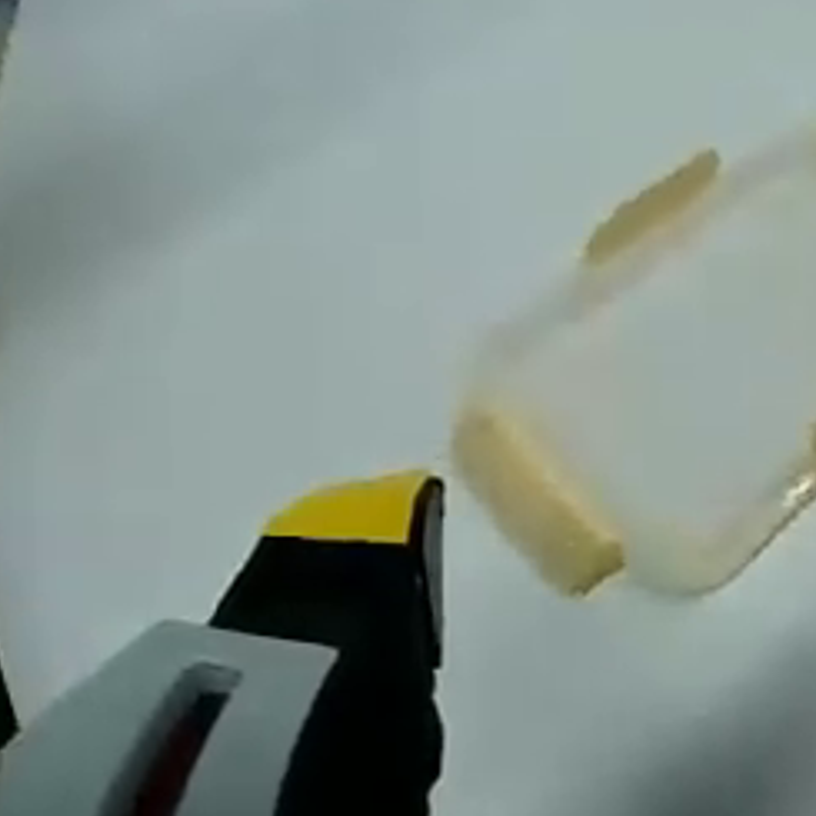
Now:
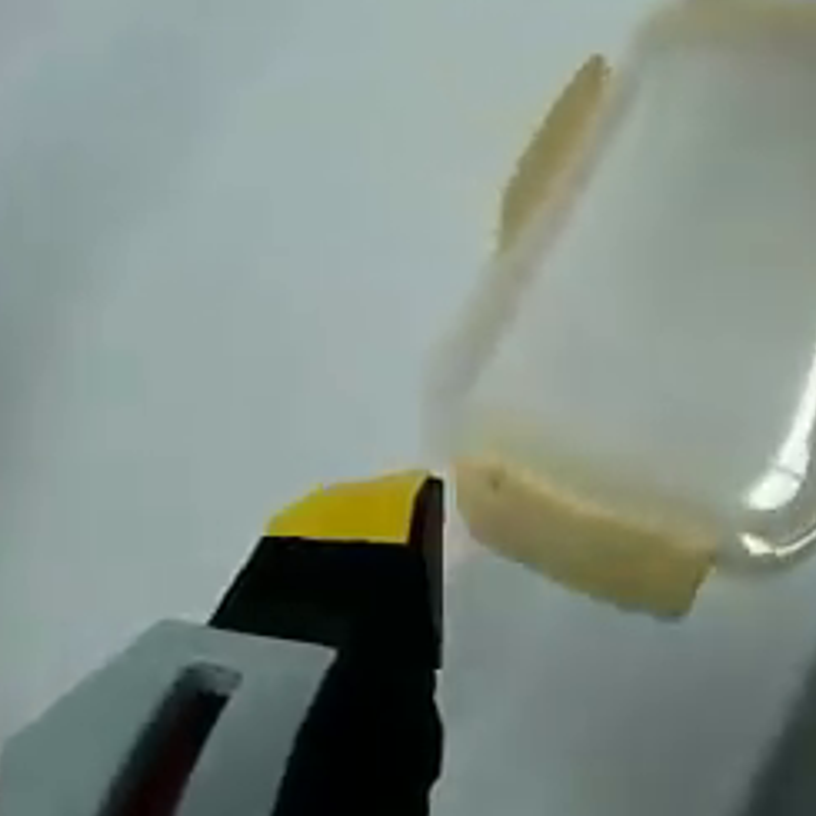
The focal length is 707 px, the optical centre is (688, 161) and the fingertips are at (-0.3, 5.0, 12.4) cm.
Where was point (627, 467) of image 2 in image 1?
[599, 465]
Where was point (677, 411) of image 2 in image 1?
[658, 441]
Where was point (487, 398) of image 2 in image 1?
[522, 375]
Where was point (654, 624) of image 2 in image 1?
[560, 595]
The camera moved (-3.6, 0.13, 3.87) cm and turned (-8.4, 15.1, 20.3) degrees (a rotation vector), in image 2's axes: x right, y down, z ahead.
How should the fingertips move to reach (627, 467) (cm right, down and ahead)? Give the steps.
Match in image 1: (599, 465)
Lens distortion: large, but it has little effect on this depth
Without the rotation = (599, 465) rotated by (8.4, -15.1, -20.3) degrees = (509, 406)
Shift in x = 509 - 627 = -118 px
Pixels from centre = 509 - 688 = -179 px
Depth = (focal length * move right - pixels from centre * move ahead) / shift = (707 * (-3.6) - (-179) * 3.87) / (-118) = (-2545.2 - (-692.73)) / (-118) = -1852.47 / (-118) = 15.7 cm
Right of the camera: about -1.5 cm
Down from the camera: about 7.3 cm
From the fingertips = (right, down, depth) - fingertips = (-1.5, 7.3, 15.7) - (-0.3, 5.0, 12.4) = (-1.2, 2.3, 3.3) cm
Between the fingers? no
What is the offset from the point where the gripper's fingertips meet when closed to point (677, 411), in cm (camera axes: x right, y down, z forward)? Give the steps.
Match in image 1: (658, 441)
Lens distortion: small
Without the rotation = (658, 441) rotated by (8.4, -15.1, -20.3) degrees = (556, 360)
Shift in x = 556 - 677 = -121 px
Pixels from centre = 556 - 688 = -132 px
Depth = (focal length * move right - pixels from centre * move ahead) / shift = (707 * (-3.6) - (-132) * 3.87) / (-121) = (-2545.2 - (-510.84)) / (-121) = -2034.36 / (-121) = 16.8 cm
Right of the camera: about -0.3 cm
Down from the camera: about 6.2 cm
From the fingertips = (right, down, depth) - fingertips = (-0.3, 6.2, 16.8) - (-0.3, 5.0, 12.4) = (0.0, 1.2, 4.4) cm
Between the fingers? no
